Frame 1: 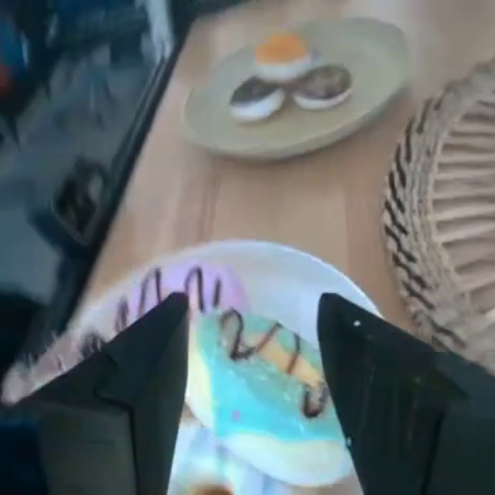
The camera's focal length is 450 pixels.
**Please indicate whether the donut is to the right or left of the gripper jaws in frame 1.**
right

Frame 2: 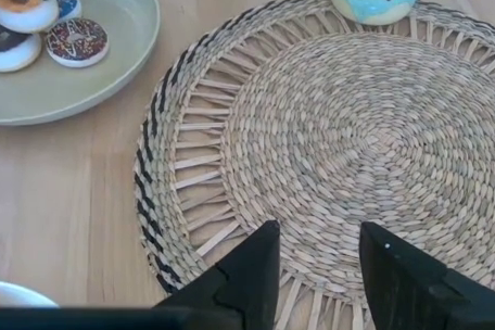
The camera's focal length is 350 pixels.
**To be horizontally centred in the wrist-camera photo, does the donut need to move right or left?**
right

